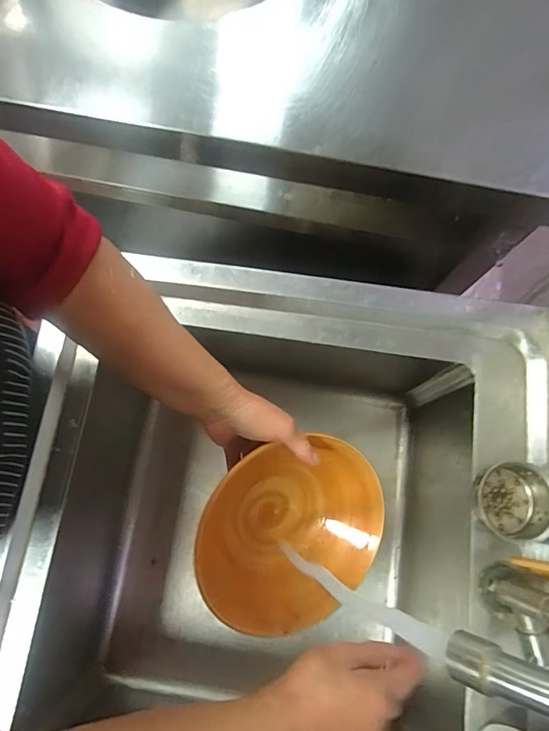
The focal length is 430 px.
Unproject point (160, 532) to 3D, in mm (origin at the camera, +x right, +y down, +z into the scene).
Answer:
(-166, 244, 623)

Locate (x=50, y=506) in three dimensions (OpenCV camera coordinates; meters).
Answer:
(-0.223, 0.141, 0.425)

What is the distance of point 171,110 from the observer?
1.621ft

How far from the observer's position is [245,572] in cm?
44.4

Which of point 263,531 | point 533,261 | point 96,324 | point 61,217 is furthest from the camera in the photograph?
point 533,261

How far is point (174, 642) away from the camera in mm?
596

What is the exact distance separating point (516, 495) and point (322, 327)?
259mm

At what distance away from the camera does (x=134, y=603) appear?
0.598m

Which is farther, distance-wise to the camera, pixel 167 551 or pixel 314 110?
pixel 167 551

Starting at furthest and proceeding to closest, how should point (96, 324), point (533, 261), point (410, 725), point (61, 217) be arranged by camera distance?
point (533, 261) > point (410, 725) > point (96, 324) > point (61, 217)

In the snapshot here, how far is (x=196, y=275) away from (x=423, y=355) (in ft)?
0.868

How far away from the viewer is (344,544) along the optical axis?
47.2 centimetres

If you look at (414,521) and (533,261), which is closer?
(414,521)

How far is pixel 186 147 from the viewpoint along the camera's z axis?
1.660 ft

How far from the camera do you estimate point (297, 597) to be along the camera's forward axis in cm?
46.1

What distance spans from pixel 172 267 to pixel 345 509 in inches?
13.01

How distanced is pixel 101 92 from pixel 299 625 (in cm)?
62.5

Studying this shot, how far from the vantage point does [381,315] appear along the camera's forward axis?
0.475m

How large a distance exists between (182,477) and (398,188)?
487 millimetres

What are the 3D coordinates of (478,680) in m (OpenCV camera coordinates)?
(0.093, 0.145, 0.198)

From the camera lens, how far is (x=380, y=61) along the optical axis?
1.702ft

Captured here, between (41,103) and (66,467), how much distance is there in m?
0.407
